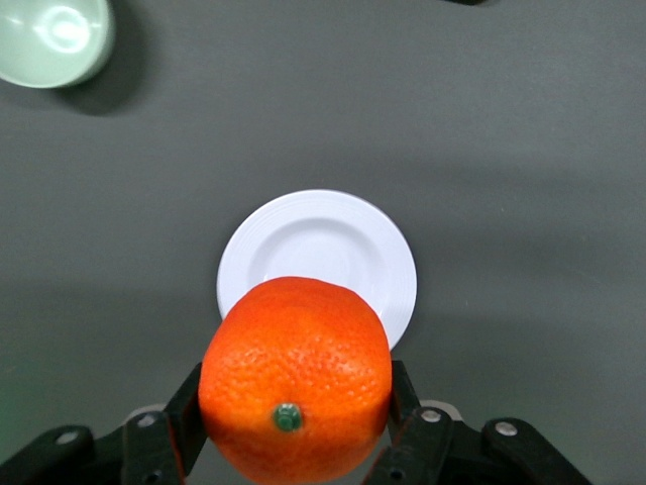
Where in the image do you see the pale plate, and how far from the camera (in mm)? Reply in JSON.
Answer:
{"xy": [323, 243], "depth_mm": 447}

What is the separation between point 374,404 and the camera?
0.410ft

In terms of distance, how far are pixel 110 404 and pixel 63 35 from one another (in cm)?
42.5

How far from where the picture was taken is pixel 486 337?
48.7 cm

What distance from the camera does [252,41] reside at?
416 mm

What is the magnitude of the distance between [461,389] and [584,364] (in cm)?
16.1

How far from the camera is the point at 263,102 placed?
0.428 m

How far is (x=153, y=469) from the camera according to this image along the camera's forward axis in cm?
8.6

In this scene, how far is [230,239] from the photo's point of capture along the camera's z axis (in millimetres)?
423

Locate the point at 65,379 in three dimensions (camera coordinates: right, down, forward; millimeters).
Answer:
(-324, 164, 481)

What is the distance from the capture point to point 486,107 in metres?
0.436

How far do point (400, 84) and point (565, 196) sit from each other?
0.235m

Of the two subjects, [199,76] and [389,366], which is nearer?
[389,366]

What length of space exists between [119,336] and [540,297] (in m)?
0.518

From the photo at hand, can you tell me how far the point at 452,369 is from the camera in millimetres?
494

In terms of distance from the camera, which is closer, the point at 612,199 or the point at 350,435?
the point at 350,435

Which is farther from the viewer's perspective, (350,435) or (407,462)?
(350,435)

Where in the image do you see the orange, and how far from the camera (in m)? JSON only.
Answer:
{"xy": [296, 379], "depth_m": 0.117}

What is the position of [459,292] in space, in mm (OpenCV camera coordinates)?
(163, 56, 475)
